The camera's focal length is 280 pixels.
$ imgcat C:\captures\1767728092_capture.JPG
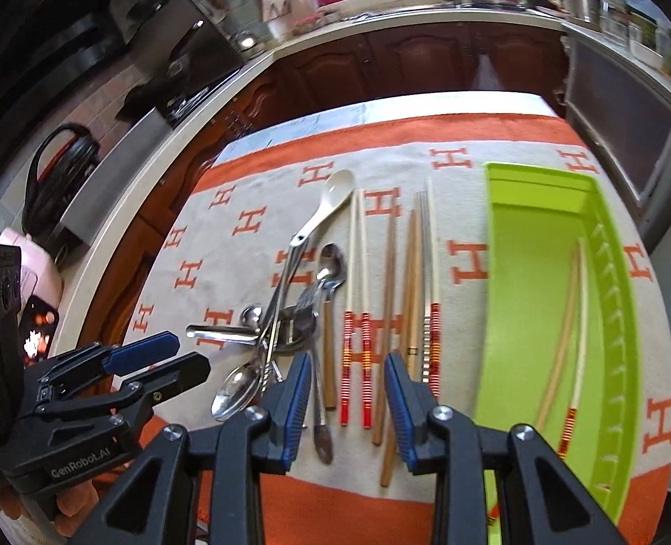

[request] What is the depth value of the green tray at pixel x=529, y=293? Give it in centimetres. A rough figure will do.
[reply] 18
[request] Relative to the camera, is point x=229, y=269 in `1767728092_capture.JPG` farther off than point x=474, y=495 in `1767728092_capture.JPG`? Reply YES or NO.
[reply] YES
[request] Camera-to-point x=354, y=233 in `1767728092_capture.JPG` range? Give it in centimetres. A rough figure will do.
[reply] 28
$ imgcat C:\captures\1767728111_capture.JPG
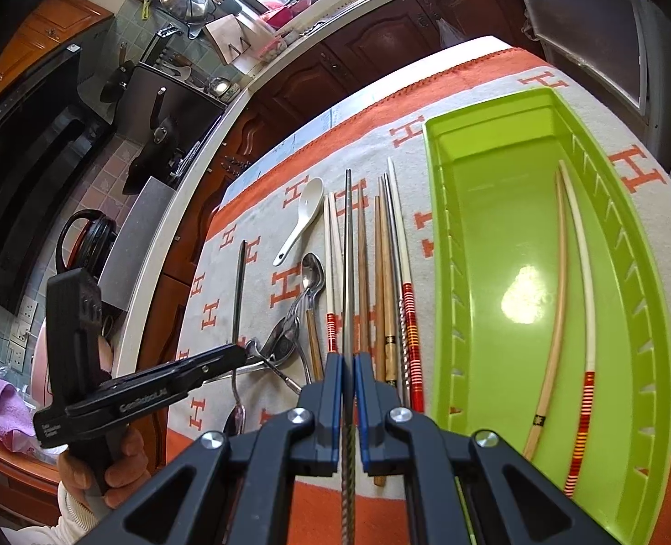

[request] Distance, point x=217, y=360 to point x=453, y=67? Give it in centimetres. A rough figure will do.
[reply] 44
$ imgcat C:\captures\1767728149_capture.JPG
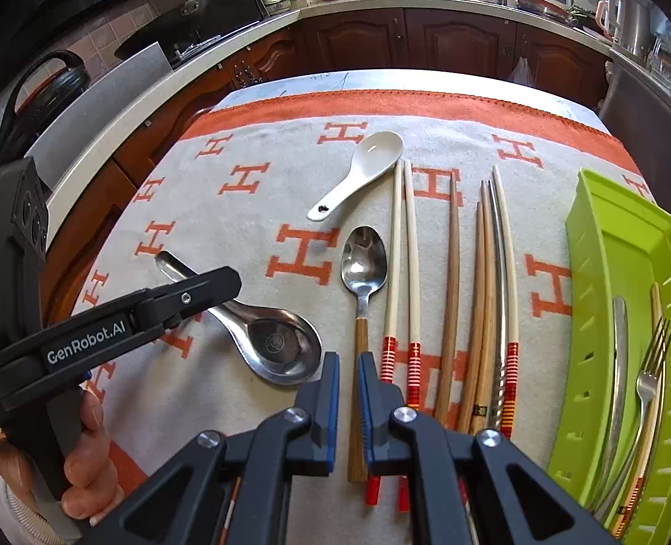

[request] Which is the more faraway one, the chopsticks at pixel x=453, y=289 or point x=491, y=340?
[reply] chopsticks at pixel x=453, y=289
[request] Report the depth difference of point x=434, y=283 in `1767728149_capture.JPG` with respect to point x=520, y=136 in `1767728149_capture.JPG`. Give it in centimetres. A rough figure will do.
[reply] -6
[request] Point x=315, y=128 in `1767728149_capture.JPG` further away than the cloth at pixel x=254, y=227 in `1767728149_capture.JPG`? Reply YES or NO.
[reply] YES
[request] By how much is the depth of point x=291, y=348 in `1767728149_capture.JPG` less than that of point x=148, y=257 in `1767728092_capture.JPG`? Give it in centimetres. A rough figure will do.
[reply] 33
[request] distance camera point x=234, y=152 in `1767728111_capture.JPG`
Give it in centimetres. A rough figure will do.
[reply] 79
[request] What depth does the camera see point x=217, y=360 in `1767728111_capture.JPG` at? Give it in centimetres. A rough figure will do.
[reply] 19
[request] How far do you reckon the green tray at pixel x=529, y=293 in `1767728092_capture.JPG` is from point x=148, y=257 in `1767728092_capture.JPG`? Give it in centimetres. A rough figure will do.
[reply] 62
